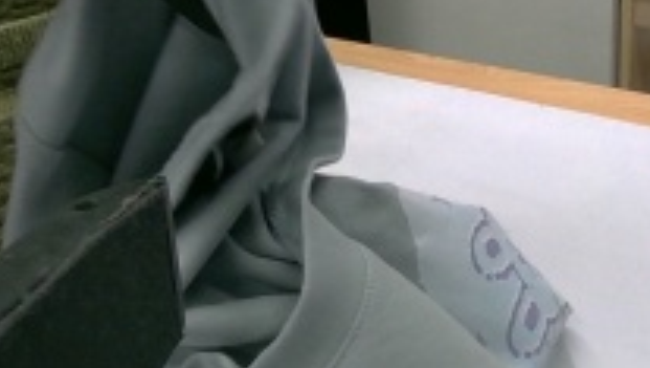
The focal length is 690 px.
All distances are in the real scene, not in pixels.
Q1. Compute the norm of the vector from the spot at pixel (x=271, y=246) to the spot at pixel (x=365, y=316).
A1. Roughly 3.6 cm in a straight line.

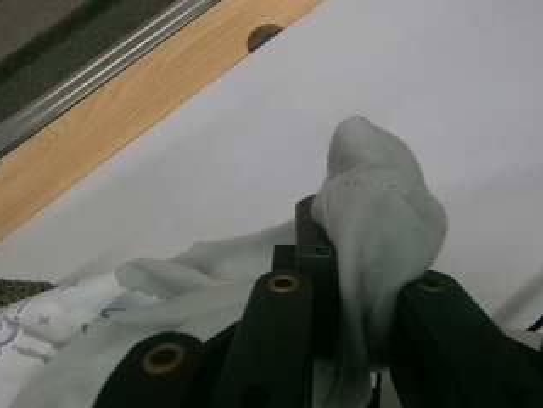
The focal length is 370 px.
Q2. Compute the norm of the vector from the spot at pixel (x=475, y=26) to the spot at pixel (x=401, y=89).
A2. Roughly 11.2 cm in a straight line.

